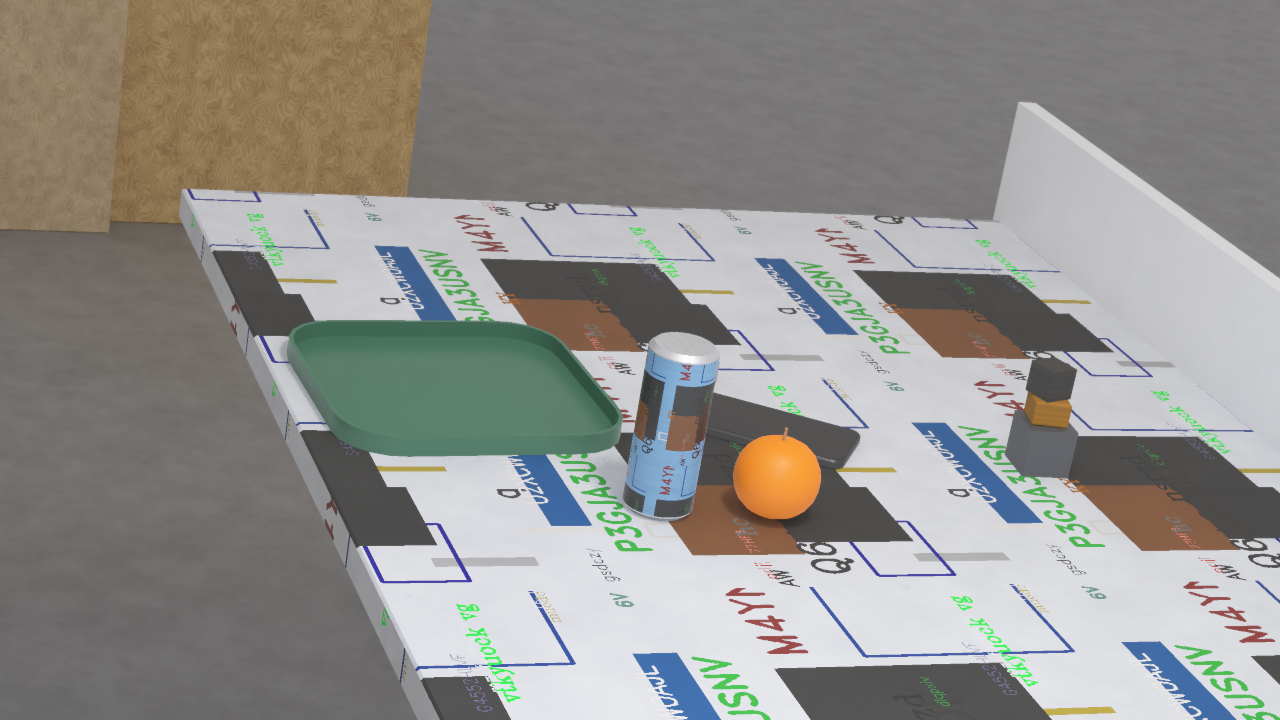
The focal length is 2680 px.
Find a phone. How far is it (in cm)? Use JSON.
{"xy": [768, 420], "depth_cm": 218.5}
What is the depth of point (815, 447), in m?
2.15
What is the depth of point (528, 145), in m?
5.15
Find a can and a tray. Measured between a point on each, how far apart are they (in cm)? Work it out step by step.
Can: pixel (670, 426), depth ≈ 196.2 cm
Tray: pixel (452, 388), depth ≈ 215.8 cm
Difference across the image ≈ 17.5 cm
Depth difference = 215.8 − 196.2 = 19.6 cm
Straight-line distance = √(difference across the image² + depth difference²) = √(17.5² + 19.6²) = 26.3 cm
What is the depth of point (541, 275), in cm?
243.8
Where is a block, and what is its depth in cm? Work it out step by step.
Position in the image: (1040, 448)
Edges: (1008, 439), (1073, 454)
Apparent size = √((1073 − 1008)² + (454 − 439)²) = 67 px
Physical size ≈ 5.5 cm
Distance = focal length × physical size ÷ apparent size = 2680 × 5.5 ÷ 67 = 220.0 cm
